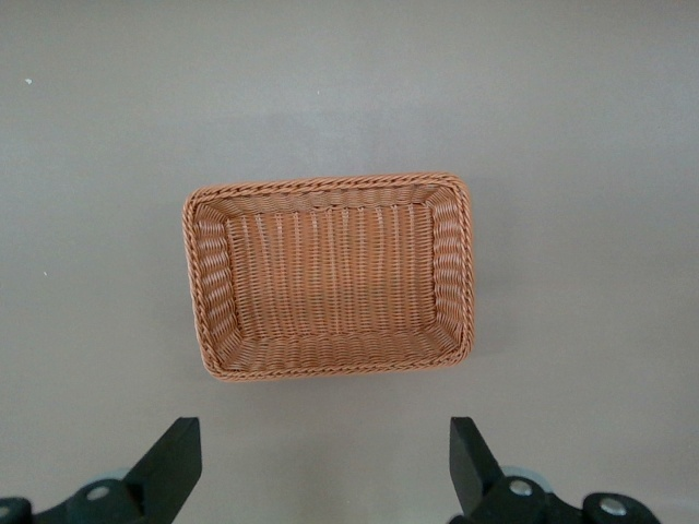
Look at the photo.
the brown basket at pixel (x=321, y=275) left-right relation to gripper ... left
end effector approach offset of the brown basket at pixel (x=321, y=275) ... 0.410 m
